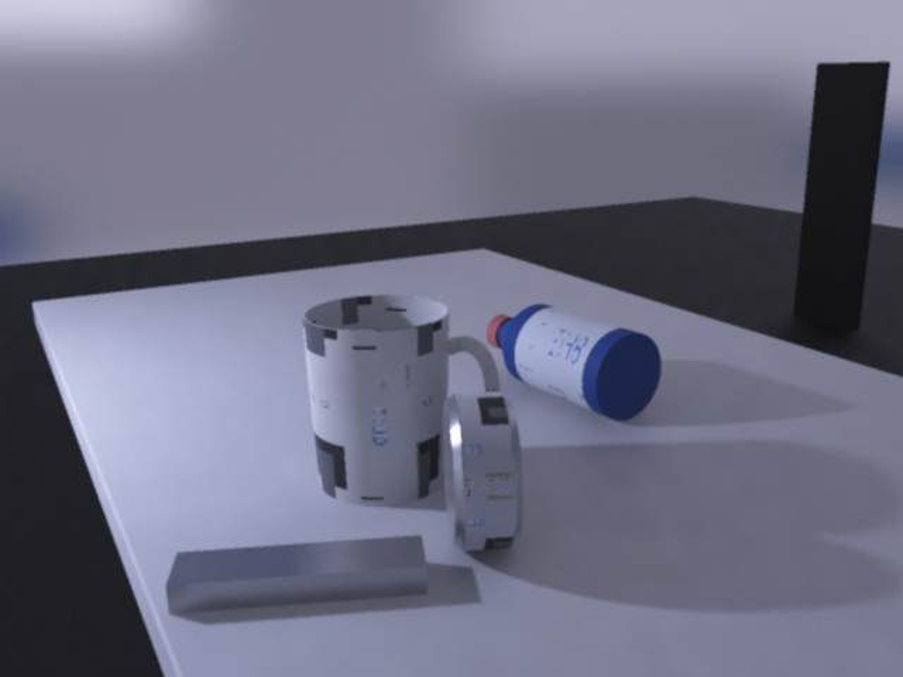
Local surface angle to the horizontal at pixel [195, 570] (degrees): 0
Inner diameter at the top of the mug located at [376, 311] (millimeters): 87
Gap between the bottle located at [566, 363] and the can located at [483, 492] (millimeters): 140
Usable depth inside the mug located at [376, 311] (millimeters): 108
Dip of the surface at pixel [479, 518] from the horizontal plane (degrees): 80
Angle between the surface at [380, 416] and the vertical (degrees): 2
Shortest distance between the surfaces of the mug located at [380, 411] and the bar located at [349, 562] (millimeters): 67
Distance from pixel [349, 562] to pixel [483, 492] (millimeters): 76
